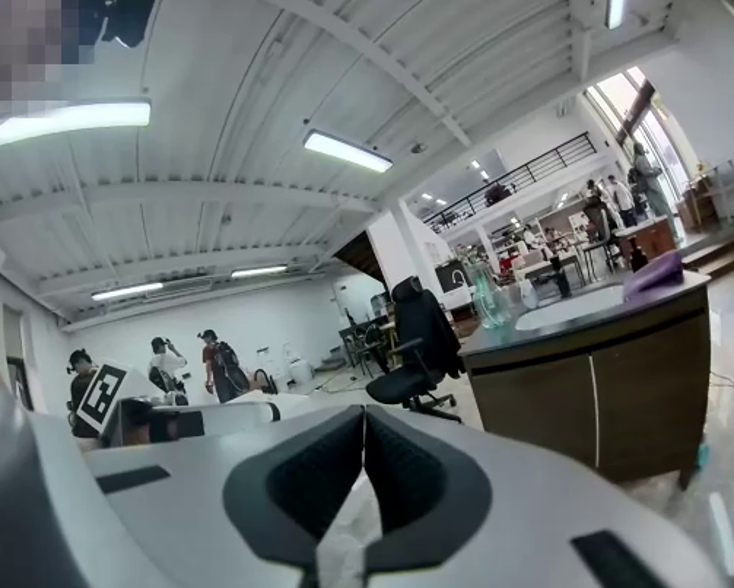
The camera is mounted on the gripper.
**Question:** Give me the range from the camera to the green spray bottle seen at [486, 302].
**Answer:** 0.86 metres.

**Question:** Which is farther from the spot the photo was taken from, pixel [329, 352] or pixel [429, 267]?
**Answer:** Pixel [329, 352].

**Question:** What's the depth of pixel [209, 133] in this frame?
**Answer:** 1.44 metres.

